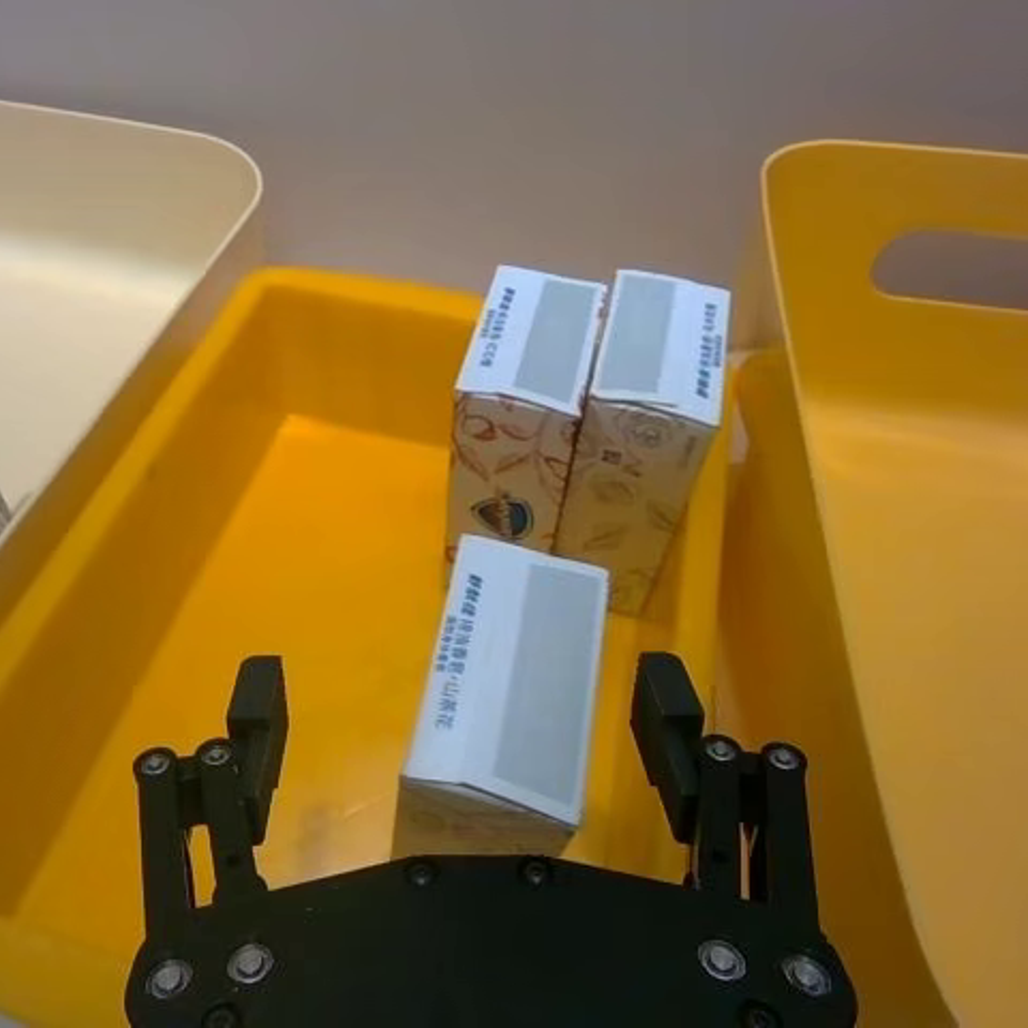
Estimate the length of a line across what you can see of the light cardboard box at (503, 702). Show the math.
Real size ≈ 3.4 cm
Opposite edges: (426, 693), (592, 714)
Apparent size = sqrt((592 - 426)^2 + (714 - 693)^2) = 167 px
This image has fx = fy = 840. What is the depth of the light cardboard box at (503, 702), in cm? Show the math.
Distance = focal length * real size / apparent size = 840 * 3.4 / 167 = 17.1 cm
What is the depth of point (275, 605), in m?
0.30
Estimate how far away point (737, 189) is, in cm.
34.3
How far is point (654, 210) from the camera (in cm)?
35.9
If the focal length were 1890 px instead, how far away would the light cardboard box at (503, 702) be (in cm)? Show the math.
Distance = focal length * real size / apparent size = 1890 * 3.4 / 167 = 38.5 cm
